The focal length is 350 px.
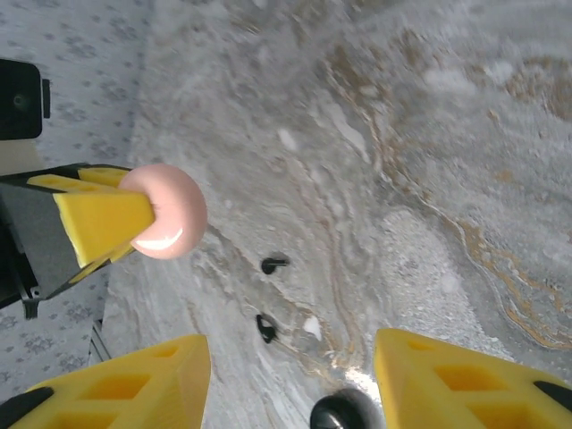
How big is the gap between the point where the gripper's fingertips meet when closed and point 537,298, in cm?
16.6

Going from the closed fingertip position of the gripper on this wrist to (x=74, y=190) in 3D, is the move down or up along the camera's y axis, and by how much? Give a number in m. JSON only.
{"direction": "up", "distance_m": 0.047}

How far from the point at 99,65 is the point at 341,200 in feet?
1.907

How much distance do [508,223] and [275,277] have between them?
0.207m

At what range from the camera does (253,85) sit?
1.282ft

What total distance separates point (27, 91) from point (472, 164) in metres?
0.278

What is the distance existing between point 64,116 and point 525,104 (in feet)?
2.273

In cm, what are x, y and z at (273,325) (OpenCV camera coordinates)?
(-1.4, 11.0, 34.2)

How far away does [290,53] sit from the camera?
349 millimetres

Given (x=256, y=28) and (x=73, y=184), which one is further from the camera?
(x=256, y=28)

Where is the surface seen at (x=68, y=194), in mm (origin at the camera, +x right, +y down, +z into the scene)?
(-102, -9, 161)

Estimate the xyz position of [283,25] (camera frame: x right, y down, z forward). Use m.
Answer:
(-0.004, -0.195, 0.358)

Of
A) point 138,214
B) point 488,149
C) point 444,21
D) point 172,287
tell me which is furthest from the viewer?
point 172,287

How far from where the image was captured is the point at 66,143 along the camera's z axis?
0.632 meters

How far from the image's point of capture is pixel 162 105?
56.7 centimetres

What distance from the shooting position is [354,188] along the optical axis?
282 millimetres

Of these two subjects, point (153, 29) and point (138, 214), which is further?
point (153, 29)

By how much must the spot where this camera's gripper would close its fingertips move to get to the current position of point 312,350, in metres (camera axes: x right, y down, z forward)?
(0.020, 0.084, 0.210)

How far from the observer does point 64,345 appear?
2.361ft

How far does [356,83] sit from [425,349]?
253 mm

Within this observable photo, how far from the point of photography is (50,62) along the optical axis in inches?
23.13

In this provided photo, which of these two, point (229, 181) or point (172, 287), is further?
point (172, 287)

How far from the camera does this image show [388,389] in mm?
83

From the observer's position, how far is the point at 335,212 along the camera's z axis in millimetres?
295

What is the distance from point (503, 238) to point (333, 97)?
0.176 meters

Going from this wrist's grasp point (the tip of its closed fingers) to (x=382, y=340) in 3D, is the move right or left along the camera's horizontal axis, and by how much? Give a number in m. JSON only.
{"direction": "right", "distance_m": 0.022}

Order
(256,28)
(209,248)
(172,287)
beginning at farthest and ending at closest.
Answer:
(172,287) > (209,248) > (256,28)
